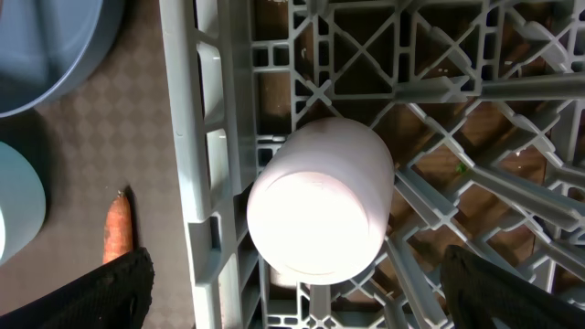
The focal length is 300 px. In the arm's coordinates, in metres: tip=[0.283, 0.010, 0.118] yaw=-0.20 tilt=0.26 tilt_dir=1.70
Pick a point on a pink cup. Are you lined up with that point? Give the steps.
Pink cup: at (319, 197)
Going straight down, the gripper lands at: (294, 241)
Gap right in the image ≈ 0.008 m
Gap up in the image ≈ 0.019 m
Image right, in the arm's axes = (cos(yaw), sin(yaw)) = (cos(-0.20), sin(-0.20)) = (0.980, -0.199)
Image up, in the arm's axes = (-sin(yaw), cos(yaw)) = (0.199, 0.980)
Move = gap right · image right + gap up · image up = 0.008 · (0.980, -0.199) + 0.019 · (0.199, 0.980) = (0.012, 0.017) m
New position = tip + move = (0.283, 0.010) + (0.012, 0.017) = (0.295, 0.027) m
Distance to move = √(0.012² + 0.017²) = 0.021 m
Lined up (within 0.02 m)? 0.021 ≥ 0.02, so no
